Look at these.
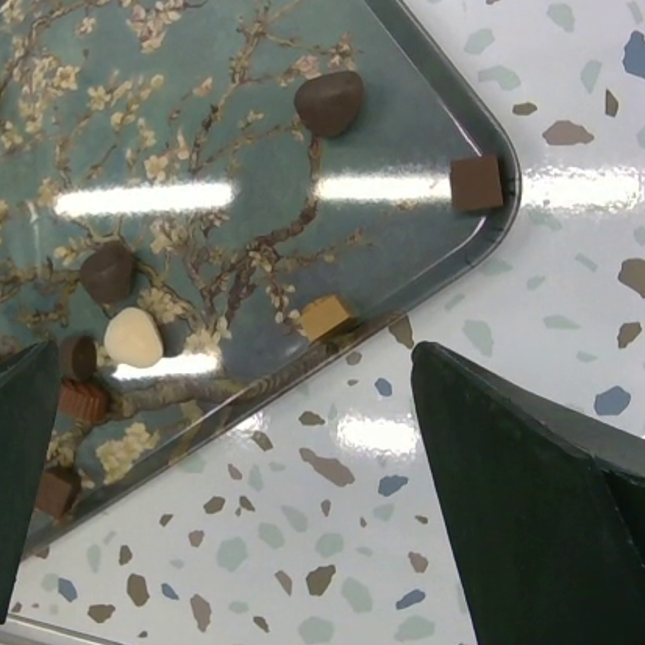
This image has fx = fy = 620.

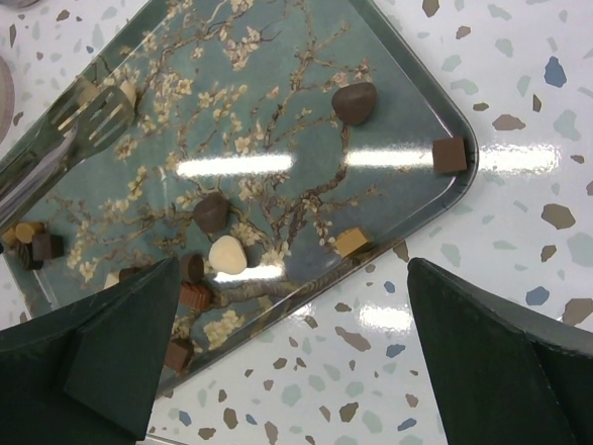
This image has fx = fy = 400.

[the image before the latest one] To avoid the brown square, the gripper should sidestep left.
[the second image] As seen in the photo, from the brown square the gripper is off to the left.
